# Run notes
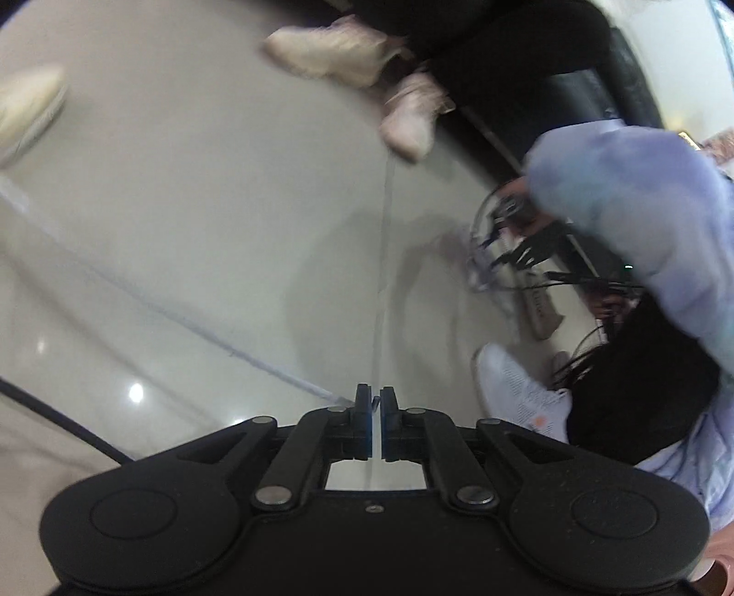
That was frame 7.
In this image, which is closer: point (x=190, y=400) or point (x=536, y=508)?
Of point (x=190, y=400) and point (x=536, y=508), the one in front from the camera's view is point (x=536, y=508).
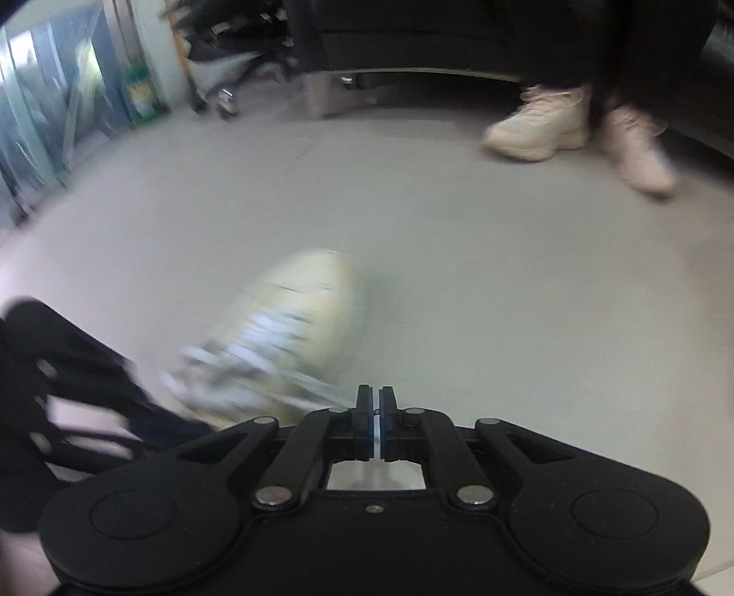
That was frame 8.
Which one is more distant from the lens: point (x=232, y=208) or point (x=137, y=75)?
When point (x=232, y=208) and point (x=137, y=75) are compared by camera distance, the farther is point (x=137, y=75).
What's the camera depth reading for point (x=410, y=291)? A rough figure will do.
By my estimate, point (x=410, y=291) is 28 cm from the camera.
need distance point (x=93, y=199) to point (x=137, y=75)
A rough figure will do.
As the crow flies, point (x=93, y=199) to point (x=137, y=75) is 89 cm.
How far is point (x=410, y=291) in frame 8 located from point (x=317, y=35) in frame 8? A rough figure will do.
Measured in 3D, the distance from point (x=410, y=291) in frame 8 to point (x=317, y=35) in frame 8 is 58 cm.
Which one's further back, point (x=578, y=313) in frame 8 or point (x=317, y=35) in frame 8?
Checking point (x=578, y=313) in frame 8 against point (x=317, y=35) in frame 8, the farther from the camera turns out to be point (x=317, y=35) in frame 8.
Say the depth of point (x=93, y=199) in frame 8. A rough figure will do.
Relative to the camera, point (x=93, y=199) in frame 8 sits at a depth of 64 cm.
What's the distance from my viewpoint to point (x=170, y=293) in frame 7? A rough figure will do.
Point (x=170, y=293) in frame 7 appears at a camera distance of 21 cm.
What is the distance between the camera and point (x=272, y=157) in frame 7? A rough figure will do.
The distance between the lens and point (x=272, y=157) in frame 7 is 32 cm.
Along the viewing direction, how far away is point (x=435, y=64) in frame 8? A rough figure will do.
The depth of point (x=435, y=64) in frame 8 is 50 cm.
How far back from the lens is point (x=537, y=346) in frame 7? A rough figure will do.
The camera sees point (x=537, y=346) in frame 7 at a depth of 58 cm.
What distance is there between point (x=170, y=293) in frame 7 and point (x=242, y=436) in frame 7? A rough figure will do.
Taking depth into account, point (x=170, y=293) in frame 7 and point (x=242, y=436) in frame 7 are 17 cm apart.
